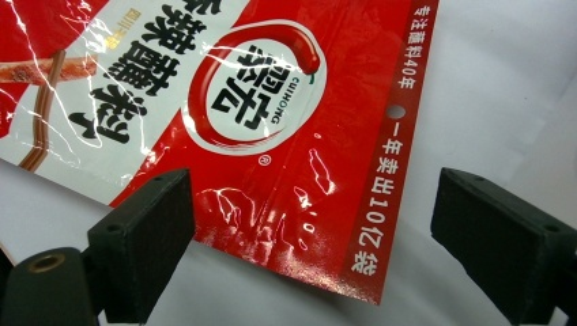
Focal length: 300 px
* **true distance the point at (150, 154) to the point at (432, 69):** 14.3 centimetres.
* **the point at (286, 78) camera range:** 14.3 centimetres.
* **the point at (287, 156) camera distance:** 12.2 centimetres.
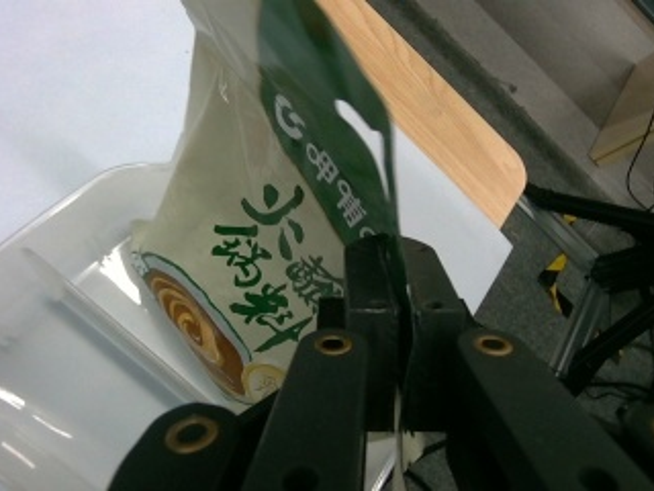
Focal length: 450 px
* **true distance the point at (68, 297) to the point at (518, 140):** 125.3 centimetres.
* **the point at (497, 346) camera range:** 7.0 centimetres.
* **the point at (518, 140) camera distance:** 122.4 centimetres.
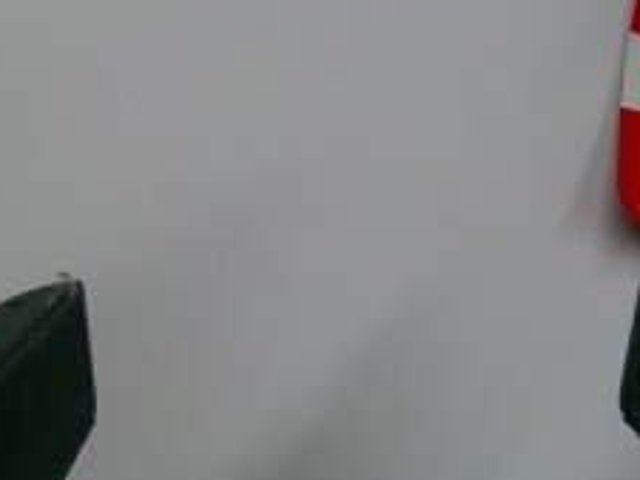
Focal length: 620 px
* **true distance the point at (234, 455) to the point at (581, 242):** 12.7 centimetres.
* **the point at (553, 461) camera range:** 15.5 centimetres.
* **the point at (29, 470) camera distance:** 7.4 centimetres.
